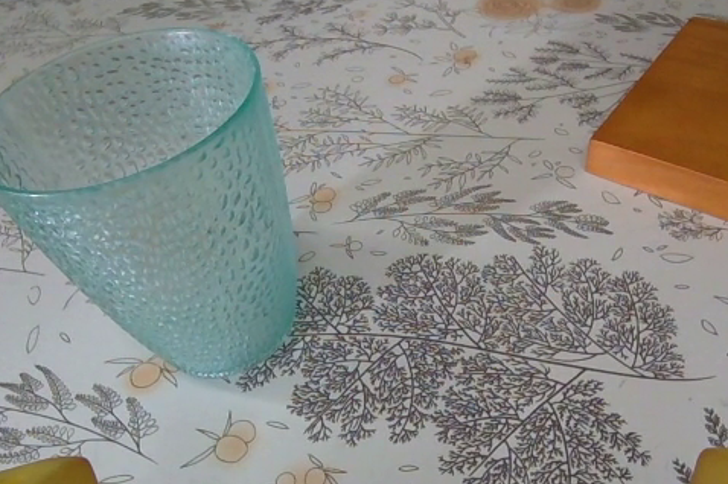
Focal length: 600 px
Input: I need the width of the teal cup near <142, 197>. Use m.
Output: 0.07 meters.
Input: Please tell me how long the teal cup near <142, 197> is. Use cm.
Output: 10 centimeters.
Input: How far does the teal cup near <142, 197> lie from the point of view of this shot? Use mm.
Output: 134 millimeters.
